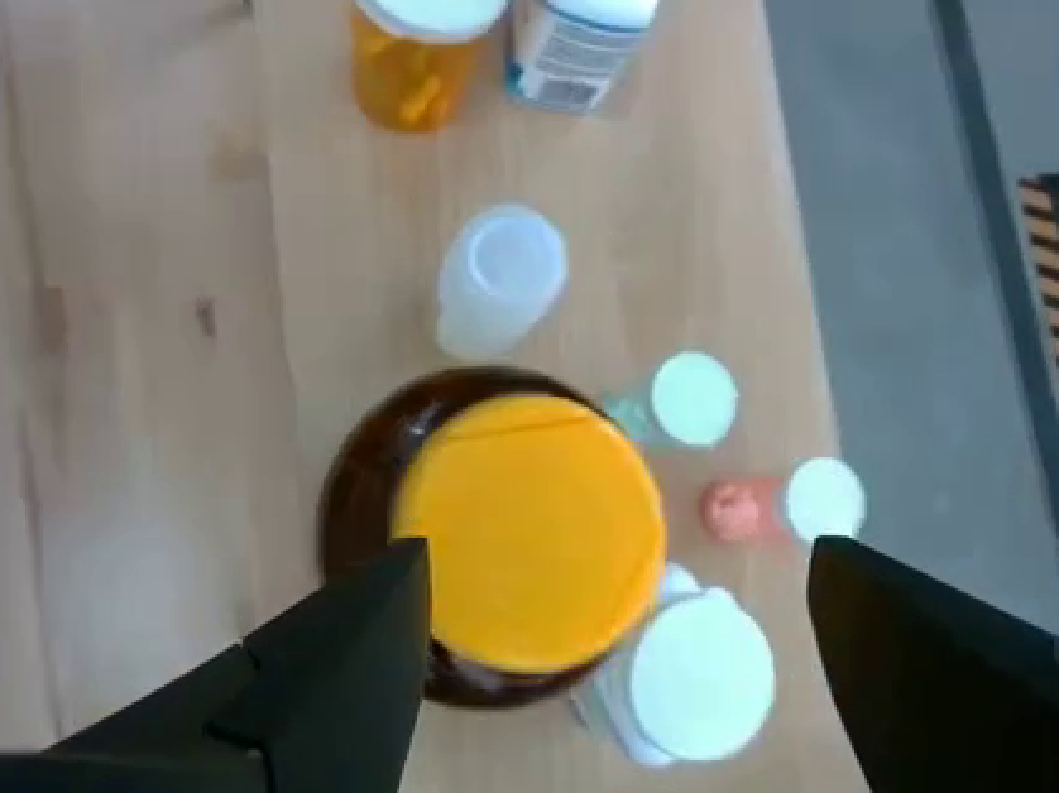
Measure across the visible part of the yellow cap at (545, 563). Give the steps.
Actual size ~ 4.7 cm
Edges: (482, 401), (584, 662)
Apparent size = sqrt((584 - 482)**2 + (662 - 401)**2) = 280 px
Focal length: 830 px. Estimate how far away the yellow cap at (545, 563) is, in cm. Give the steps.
Distance = focal length * actual size / apparent size = 830 * 4.7 / 280 = 13.9 cm
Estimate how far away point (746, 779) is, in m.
0.290
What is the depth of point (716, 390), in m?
0.237
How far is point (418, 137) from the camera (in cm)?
28.6
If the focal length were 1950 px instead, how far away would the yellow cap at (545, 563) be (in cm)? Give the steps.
Distance = focal length * actual size / apparent size = 1950 * 4.7 / 280 = 32.7 cm
